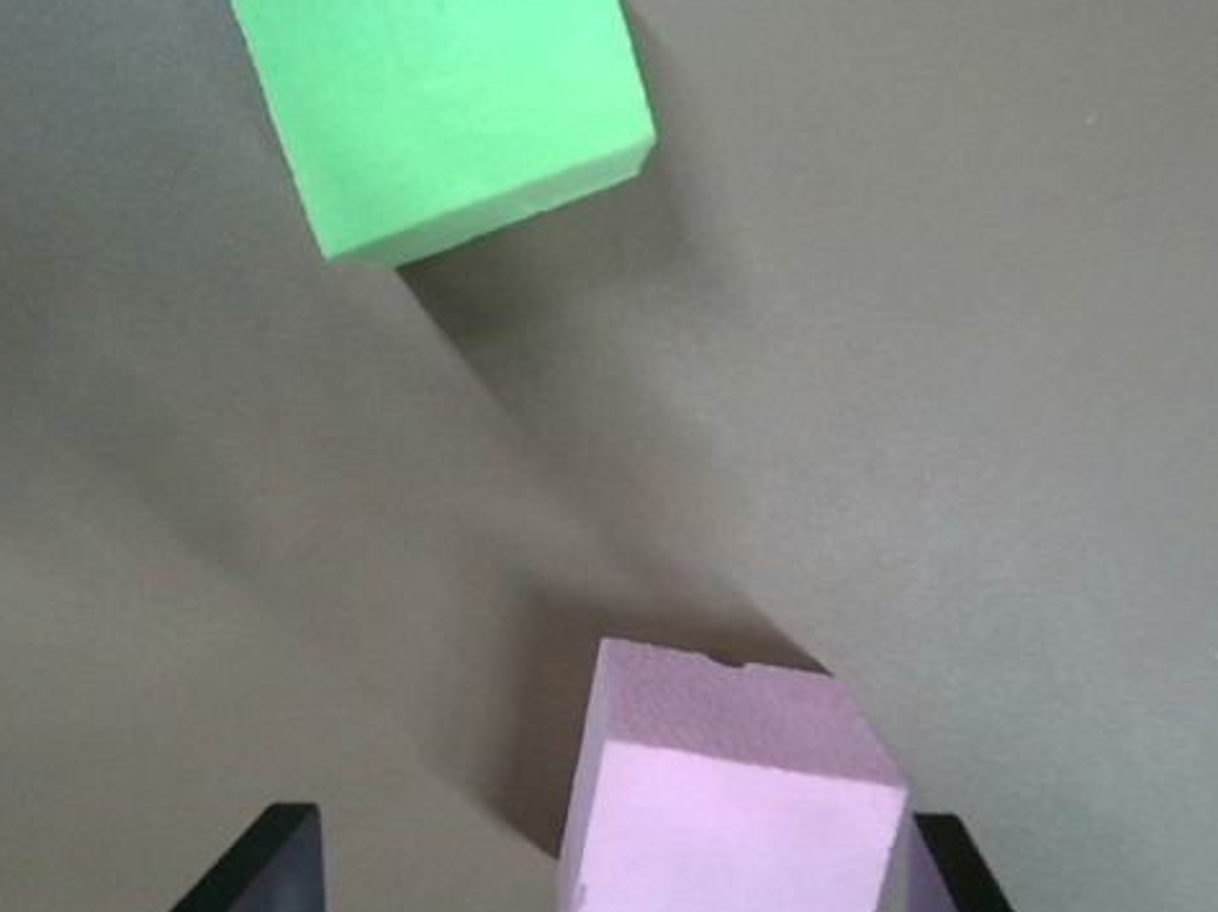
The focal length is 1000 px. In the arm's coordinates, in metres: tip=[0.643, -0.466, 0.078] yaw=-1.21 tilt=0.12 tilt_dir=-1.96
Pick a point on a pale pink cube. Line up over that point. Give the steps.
Pale pink cube: pixel (736, 805)
Where the gripper would land: (612, 800)
Offset right in the image ≈ 0.024 m
Offset up in the image ≈ -0.003 m
Image right, in the arm's axes = (cos(yaw), sin(yaw)) = (cos(-1.21), sin(-1.21)) = (0.353, -0.936)
Image up, in the arm's axes = (-sin(yaw), cos(yaw)) = (0.936, 0.353)
Move = offset right × image right + offset up × image up = 0.024 × (0.353, -0.936) + (-0.003) × (0.936, 0.353) = (0.006, -0.024) m
Target = tip + move = (0.643, -0.466) + (0.006, -0.024) = (0.649, -0.490) m
Distance to move = √(0.006² + (-0.024)²) = 0.025 m
Lined up already (within 0.02 m)? 0.025 ≥ 0.02, so no
